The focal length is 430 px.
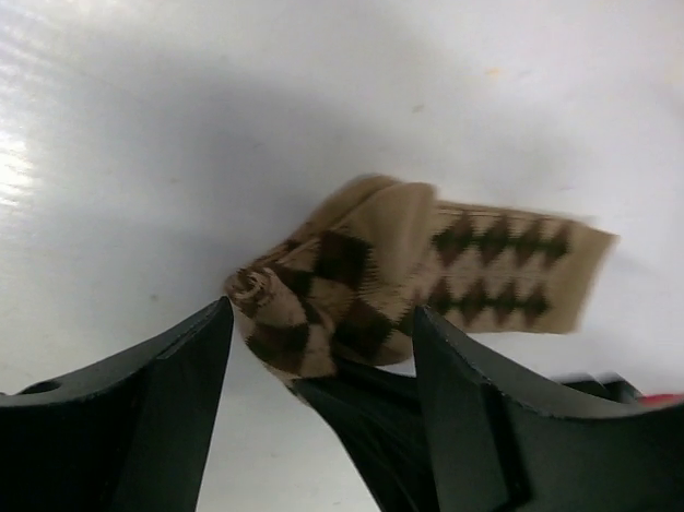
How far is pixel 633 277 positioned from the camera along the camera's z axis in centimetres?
35.1

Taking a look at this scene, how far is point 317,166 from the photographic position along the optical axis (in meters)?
0.191

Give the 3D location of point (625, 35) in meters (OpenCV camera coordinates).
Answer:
(0.160, -0.124, 0.241)

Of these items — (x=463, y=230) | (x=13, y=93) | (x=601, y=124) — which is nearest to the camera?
(x=13, y=93)

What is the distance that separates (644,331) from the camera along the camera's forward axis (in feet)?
1.311

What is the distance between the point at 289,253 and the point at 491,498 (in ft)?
0.464

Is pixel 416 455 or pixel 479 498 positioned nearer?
pixel 479 498

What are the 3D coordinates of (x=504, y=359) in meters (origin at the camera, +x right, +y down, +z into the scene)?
(0.036, 0.023, 0.095)

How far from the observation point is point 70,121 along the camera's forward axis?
14.5 centimetres

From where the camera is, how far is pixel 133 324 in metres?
0.183

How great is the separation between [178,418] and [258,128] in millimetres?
117

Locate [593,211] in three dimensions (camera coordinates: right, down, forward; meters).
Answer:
(0.172, -0.031, 0.292)

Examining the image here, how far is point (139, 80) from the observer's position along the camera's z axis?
149 millimetres

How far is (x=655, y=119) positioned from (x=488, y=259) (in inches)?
6.10

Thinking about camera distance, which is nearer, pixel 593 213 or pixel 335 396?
pixel 335 396

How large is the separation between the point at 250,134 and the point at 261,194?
2.6cm

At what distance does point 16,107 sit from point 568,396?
17.4 centimetres

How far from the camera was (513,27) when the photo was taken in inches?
8.15

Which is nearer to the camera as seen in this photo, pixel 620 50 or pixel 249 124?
pixel 249 124

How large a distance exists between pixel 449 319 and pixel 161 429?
0.630 ft

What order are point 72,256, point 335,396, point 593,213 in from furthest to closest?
1. point 593,213
2. point 335,396
3. point 72,256

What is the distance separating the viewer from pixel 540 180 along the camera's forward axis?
25.7cm

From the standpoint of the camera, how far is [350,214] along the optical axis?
0.198m
